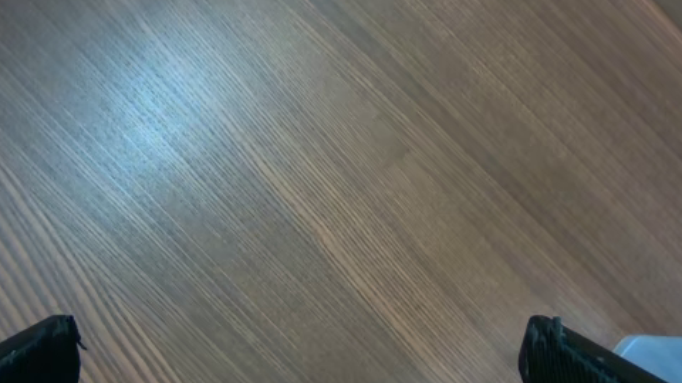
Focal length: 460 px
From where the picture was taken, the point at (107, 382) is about twenty-seven centimetres away.
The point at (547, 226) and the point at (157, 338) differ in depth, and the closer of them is the point at (157, 338).
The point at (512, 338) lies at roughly thirty-five centimetres from the camera.
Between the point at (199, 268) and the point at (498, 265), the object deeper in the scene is the point at (498, 265).
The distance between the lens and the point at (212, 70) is thirty-two centimetres.
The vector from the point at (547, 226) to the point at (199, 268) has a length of twenty-six centimetres.
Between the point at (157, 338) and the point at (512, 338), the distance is twenty-five centimetres.
